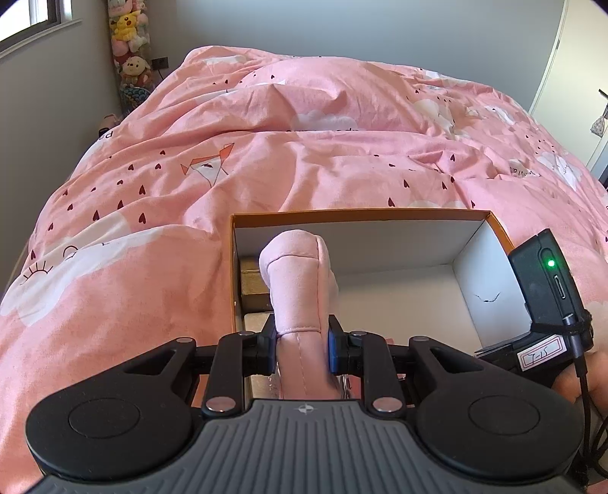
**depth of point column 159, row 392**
6.0 cm

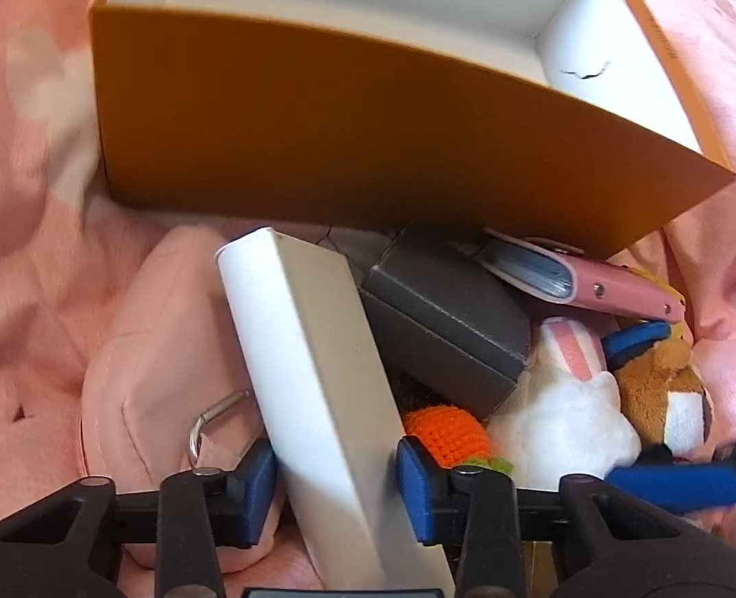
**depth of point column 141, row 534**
8.2 cm

